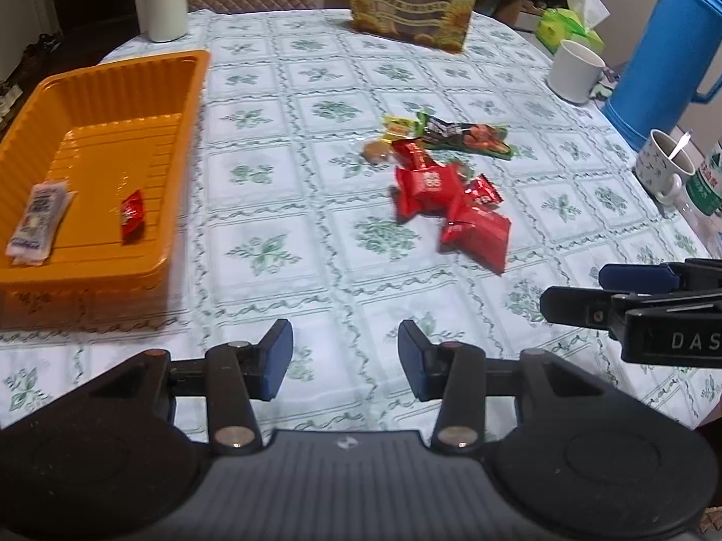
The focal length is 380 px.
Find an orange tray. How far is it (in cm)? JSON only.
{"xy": [111, 129], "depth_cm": 35.3}
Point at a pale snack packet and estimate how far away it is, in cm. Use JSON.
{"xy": [31, 240], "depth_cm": 23.8}
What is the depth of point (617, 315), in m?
0.13
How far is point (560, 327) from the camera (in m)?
0.27
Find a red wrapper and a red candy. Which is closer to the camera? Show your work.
Red wrapper: pixel (426, 189), depth ≈ 31.1 cm
Red candy: pixel (131, 205), depth ≈ 27.3 cm
Compare the depths: 27.3 < 31.1
Answer: red candy
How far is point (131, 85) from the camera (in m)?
0.34
